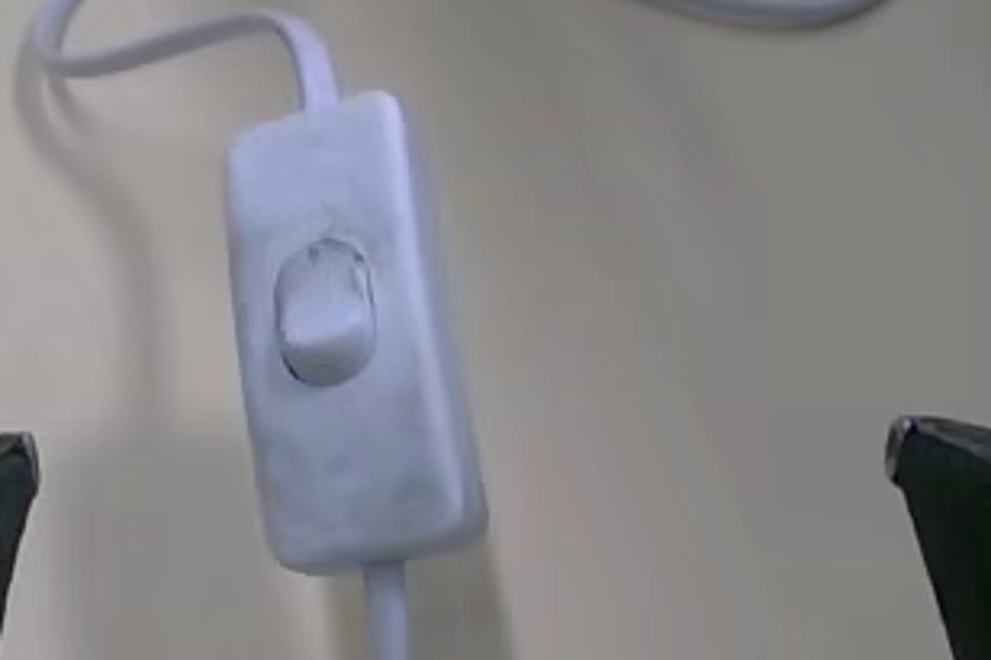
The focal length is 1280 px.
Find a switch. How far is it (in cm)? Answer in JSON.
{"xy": [349, 339], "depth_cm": 14.7}
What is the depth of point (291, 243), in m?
0.16
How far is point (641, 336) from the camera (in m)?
0.23
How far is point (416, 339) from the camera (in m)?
0.15
